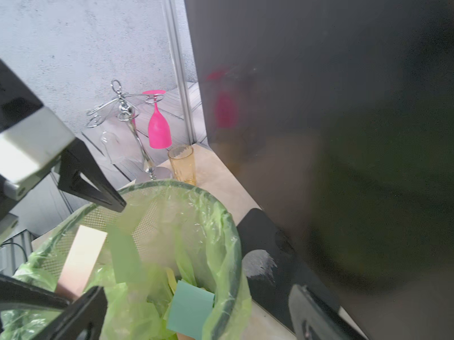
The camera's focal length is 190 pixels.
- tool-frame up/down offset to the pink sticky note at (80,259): Down by 3.1 cm.
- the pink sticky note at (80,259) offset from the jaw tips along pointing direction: 4.2 cm.
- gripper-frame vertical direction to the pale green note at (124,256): Down.
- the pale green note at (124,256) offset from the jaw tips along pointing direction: 12.9 cm.
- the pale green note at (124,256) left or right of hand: Left.
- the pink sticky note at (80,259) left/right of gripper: Left.
